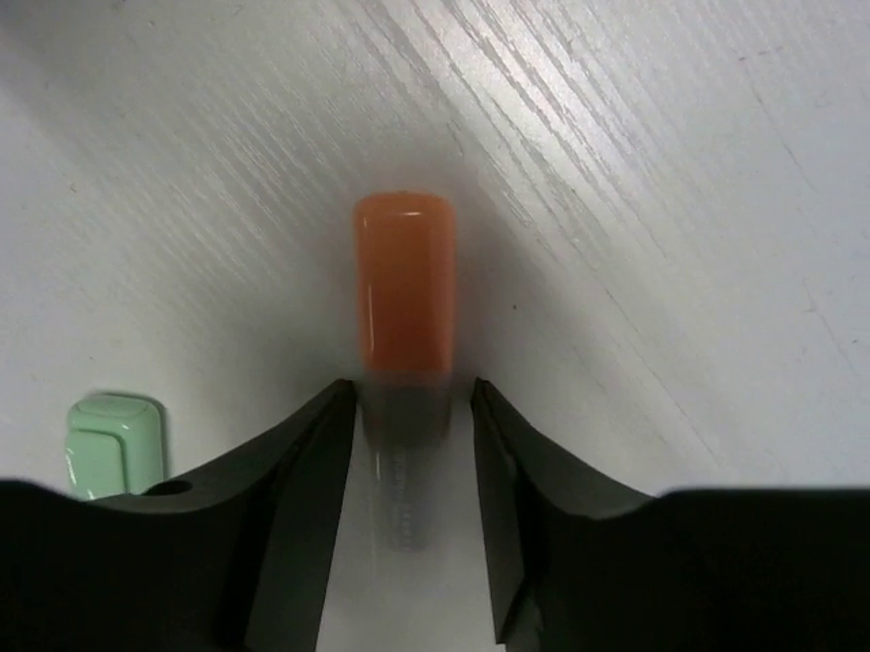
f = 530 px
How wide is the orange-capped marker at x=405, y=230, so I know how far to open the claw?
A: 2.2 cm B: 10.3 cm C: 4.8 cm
A: 2.2 cm
